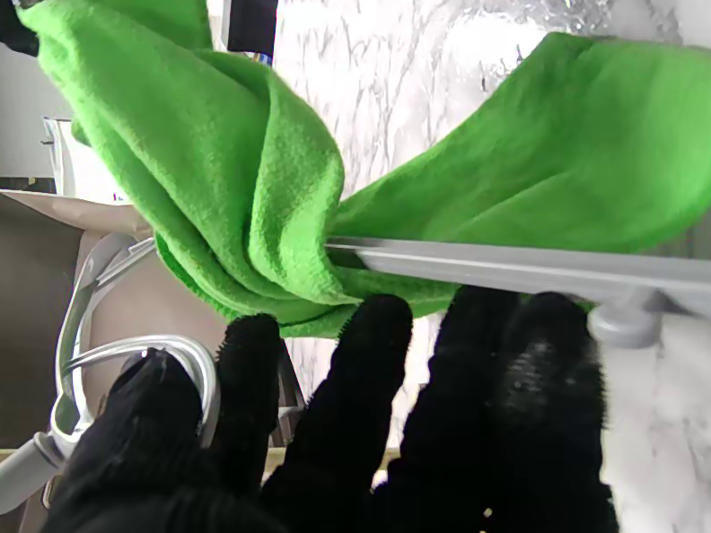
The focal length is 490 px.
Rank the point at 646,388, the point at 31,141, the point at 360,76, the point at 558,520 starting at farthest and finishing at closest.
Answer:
the point at 31,141
the point at 360,76
the point at 646,388
the point at 558,520

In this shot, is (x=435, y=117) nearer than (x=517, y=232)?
No

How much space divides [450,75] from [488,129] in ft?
0.451

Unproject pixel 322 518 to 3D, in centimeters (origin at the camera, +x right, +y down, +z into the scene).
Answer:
(-0.7, 5.4, 10.2)

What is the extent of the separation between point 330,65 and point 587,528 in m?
0.539

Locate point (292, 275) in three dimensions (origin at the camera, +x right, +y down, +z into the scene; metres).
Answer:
(-0.019, 0.003, 0.148)

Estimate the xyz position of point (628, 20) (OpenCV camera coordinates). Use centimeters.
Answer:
(10.8, -9.9, 22.6)

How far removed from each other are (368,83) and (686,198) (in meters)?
0.331

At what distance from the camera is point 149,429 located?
8.0 centimetres

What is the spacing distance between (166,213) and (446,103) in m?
0.246

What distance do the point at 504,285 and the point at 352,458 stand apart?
0.053m

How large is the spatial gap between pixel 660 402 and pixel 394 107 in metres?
0.288

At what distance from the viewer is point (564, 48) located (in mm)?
225

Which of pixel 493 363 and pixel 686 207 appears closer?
pixel 493 363

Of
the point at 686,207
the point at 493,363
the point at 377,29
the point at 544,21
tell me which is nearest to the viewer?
the point at 493,363

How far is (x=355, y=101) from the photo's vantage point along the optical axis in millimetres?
492

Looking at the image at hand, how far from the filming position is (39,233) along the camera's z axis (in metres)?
0.764

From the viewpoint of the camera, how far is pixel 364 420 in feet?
0.390

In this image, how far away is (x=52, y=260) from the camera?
740mm

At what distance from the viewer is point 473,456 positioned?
0.361 ft

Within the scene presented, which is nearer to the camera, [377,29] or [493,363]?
[493,363]

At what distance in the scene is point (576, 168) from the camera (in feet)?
0.697

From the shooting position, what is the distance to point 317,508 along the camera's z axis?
4.09 inches
